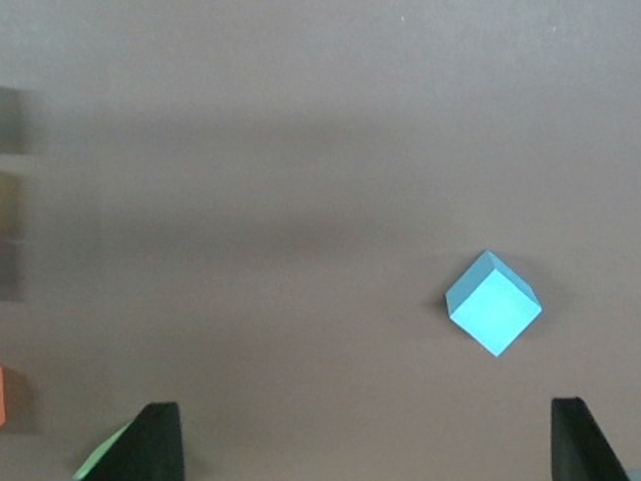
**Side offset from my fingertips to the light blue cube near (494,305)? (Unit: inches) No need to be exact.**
4 right

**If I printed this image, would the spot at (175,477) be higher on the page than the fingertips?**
no

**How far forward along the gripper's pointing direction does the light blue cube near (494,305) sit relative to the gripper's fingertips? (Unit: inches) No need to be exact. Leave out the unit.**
15

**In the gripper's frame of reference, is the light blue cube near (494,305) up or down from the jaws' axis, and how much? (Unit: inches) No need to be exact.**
4 down

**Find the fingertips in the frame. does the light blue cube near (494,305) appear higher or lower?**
higher

